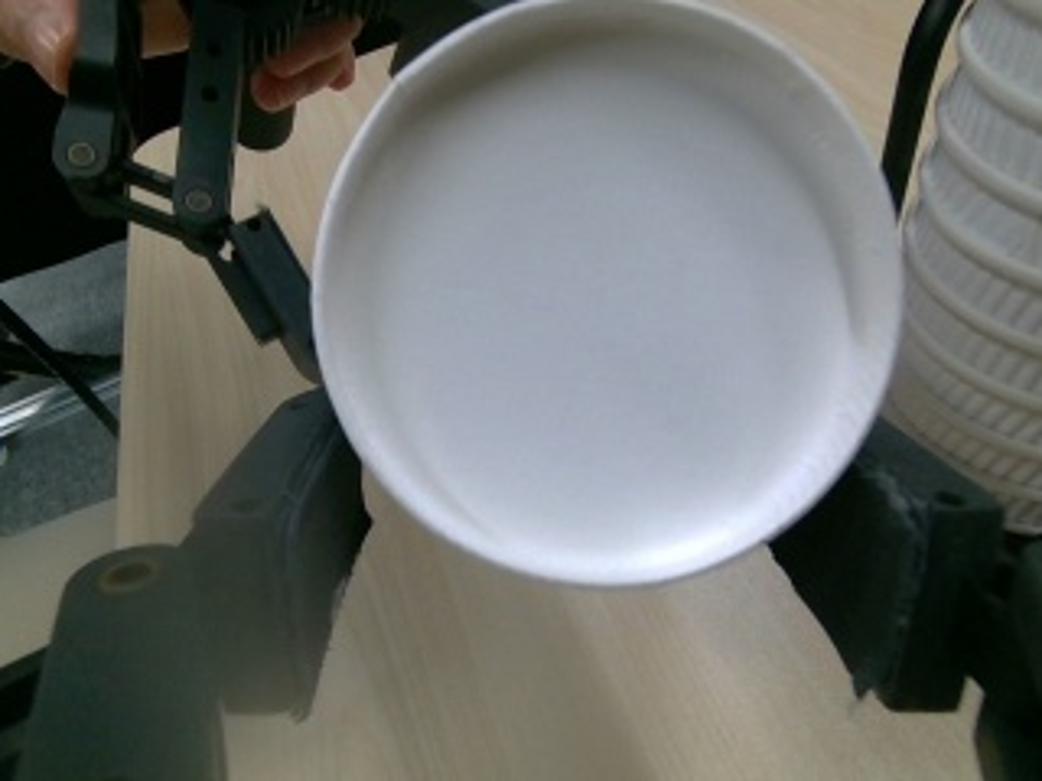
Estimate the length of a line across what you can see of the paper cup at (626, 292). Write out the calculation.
True size ≈ 5.9 cm
Opposite edges: (314, 292), (900, 292)
Size in the image = 900 - 314 = 586 px
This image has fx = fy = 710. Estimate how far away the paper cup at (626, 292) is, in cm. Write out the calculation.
Depth = focal length · true size / size in the image = 710 · 5.9 / 586 = 7.1 cm
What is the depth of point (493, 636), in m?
0.202
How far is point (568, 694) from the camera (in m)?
0.187
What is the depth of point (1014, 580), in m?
0.065
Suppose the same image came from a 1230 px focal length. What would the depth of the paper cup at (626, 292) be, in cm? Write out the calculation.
Depth = focal length · true size / size in the image = 1230 · 5.9 / 586 = 12.4 cm
